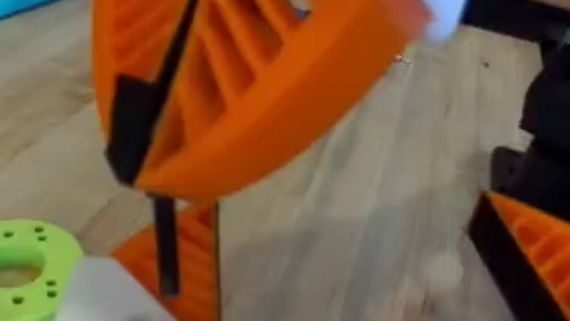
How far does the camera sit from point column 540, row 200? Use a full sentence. The camera depth at point column 540, row 200 is 18.4 in.
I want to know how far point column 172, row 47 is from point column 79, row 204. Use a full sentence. A straight line from point column 172, row 47 to point column 79, row 204 would be 12.8 in long.
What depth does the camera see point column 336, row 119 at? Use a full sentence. The z-distance from the camera to point column 336, row 119 is 4.0 in.
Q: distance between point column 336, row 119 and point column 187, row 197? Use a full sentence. Measured in 3D, the distance from point column 336, row 119 to point column 187, row 197 is 1.2 in.
